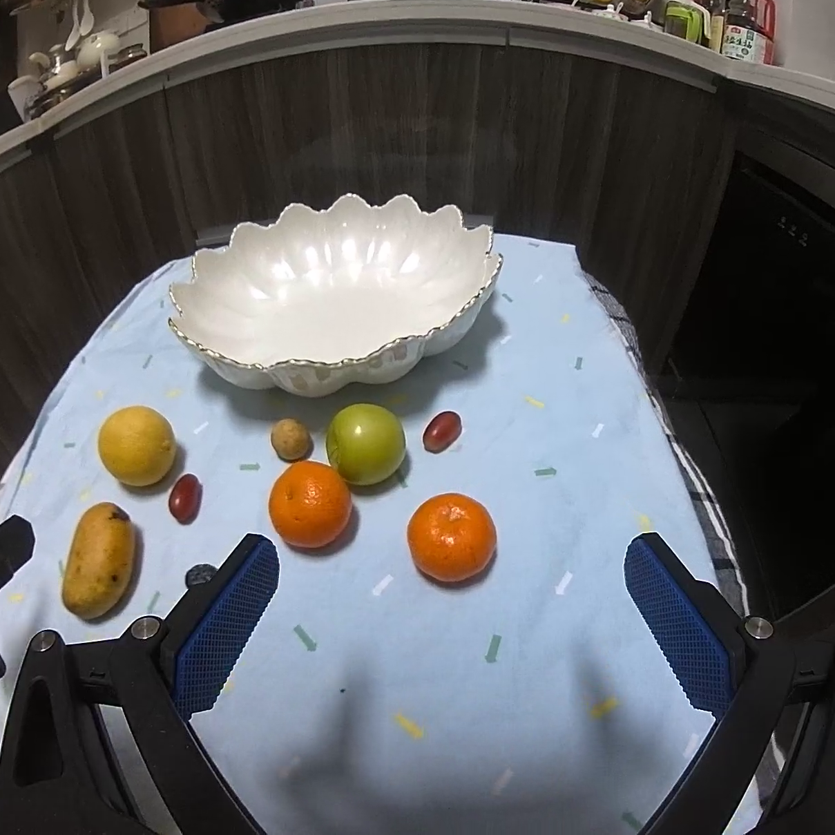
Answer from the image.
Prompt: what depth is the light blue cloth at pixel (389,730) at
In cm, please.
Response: 15.4cm

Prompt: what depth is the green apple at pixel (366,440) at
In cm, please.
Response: 22.9cm

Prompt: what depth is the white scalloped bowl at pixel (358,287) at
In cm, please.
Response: 40.2cm

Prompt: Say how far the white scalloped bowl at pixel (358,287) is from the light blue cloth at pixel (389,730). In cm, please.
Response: 37.1cm

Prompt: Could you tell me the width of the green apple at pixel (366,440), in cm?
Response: 4.6cm

